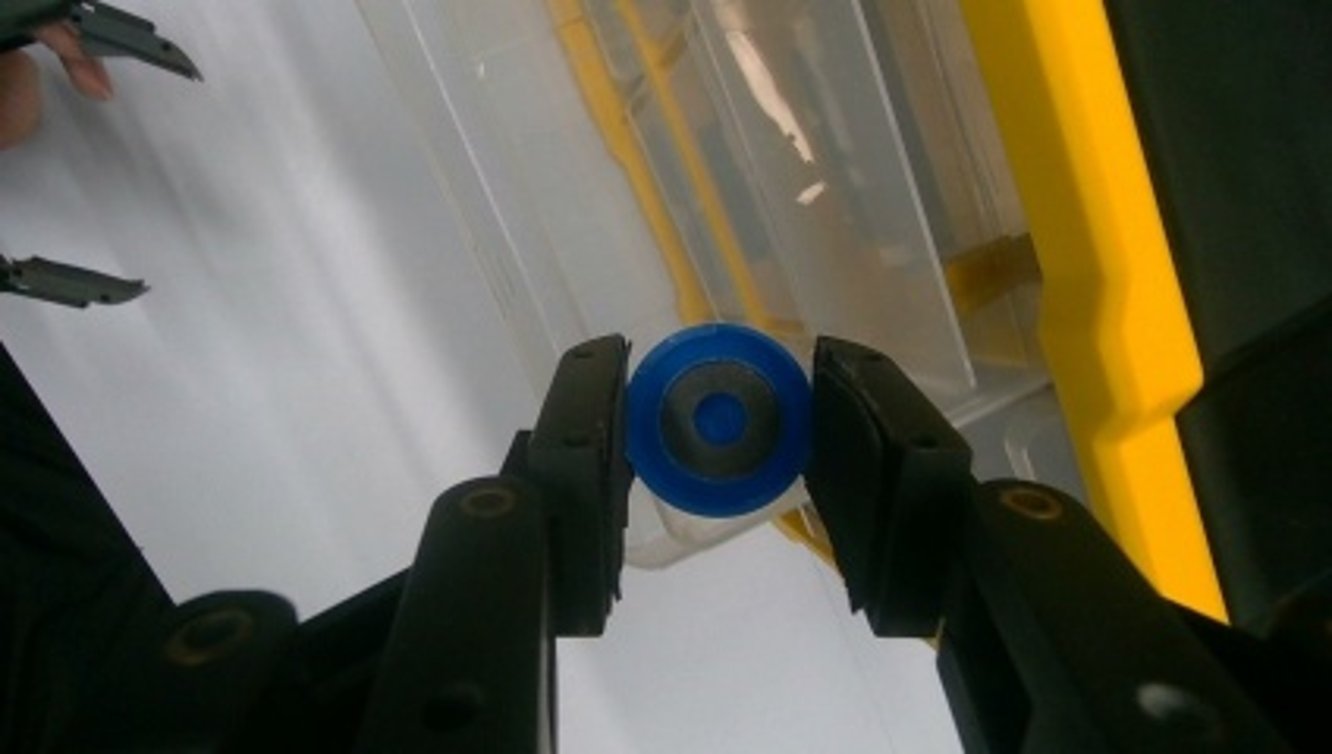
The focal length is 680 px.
What gripper opening do I need for the blue disc? Use a full sentence.

For the blue disc, the width is 24 mm.

Need depth of the blue disc from the camera. Use a full sentence.

Measured from the camera, the blue disc is 90 mm away.

